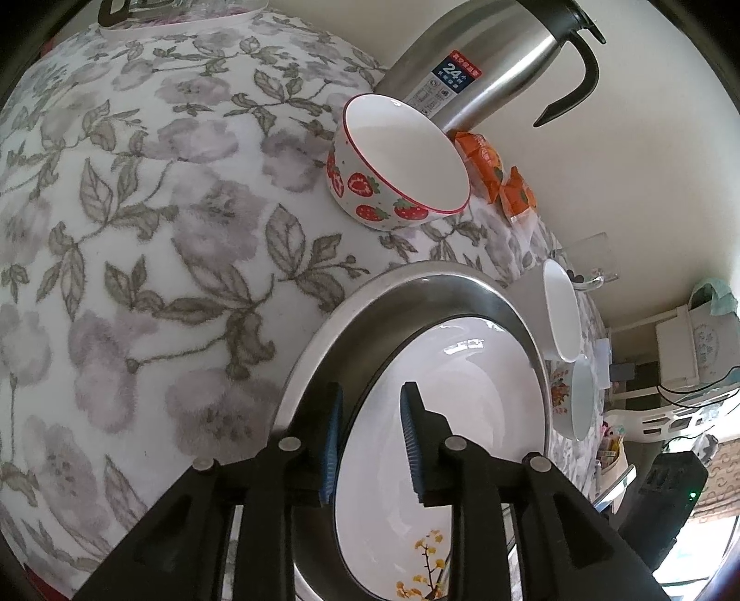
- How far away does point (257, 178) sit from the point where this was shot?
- 6.6 inches
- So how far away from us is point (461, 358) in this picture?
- 6.6 inches
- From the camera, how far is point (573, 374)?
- 10.1 inches
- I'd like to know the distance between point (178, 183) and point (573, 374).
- 15.9 inches
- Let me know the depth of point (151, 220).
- 4.9 inches
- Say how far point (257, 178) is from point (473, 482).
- 8.0 inches
